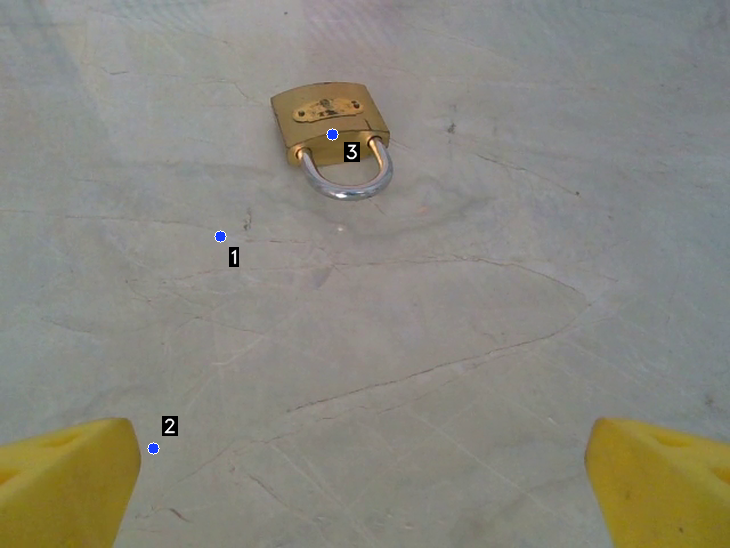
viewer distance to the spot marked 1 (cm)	18
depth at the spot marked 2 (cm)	13
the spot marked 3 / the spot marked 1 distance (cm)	7
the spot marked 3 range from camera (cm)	20
